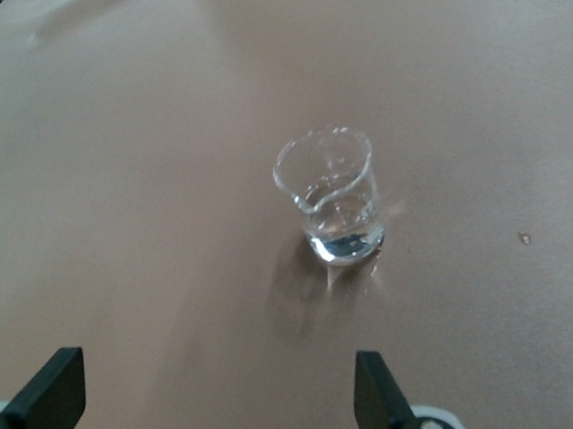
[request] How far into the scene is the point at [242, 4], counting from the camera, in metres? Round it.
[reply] 0.49 m
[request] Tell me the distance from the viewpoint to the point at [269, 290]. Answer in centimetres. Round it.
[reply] 26 cm
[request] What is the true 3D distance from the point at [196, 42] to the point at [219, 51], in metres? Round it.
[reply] 0.04 m
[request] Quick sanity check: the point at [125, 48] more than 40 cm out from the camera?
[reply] yes
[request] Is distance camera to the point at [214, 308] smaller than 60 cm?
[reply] yes
